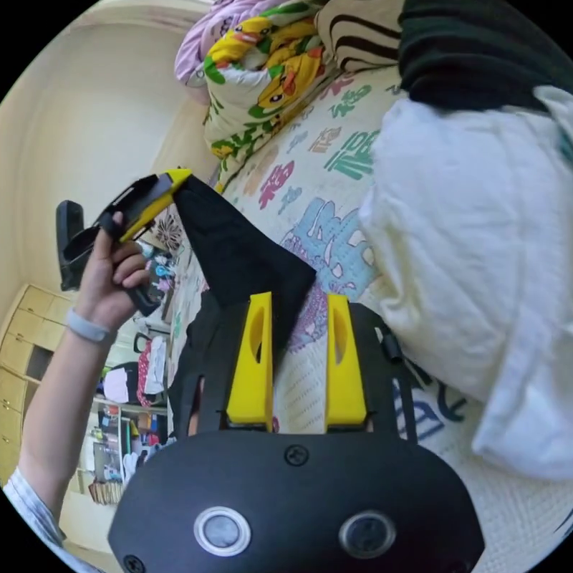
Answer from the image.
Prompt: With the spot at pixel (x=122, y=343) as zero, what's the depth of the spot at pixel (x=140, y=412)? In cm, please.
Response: -43.3 centimetres

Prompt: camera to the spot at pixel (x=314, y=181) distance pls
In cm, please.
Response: 34.9 centimetres

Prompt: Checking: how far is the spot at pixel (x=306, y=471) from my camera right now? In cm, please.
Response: 3.8 centimetres

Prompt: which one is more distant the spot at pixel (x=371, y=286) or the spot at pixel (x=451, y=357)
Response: The spot at pixel (x=371, y=286)

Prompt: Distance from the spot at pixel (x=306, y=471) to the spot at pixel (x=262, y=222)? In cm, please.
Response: 47.1 centimetres

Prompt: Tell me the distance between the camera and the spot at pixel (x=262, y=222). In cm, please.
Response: 46.0 centimetres

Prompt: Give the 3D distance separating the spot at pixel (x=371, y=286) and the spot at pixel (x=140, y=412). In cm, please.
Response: 332.5 centimetres

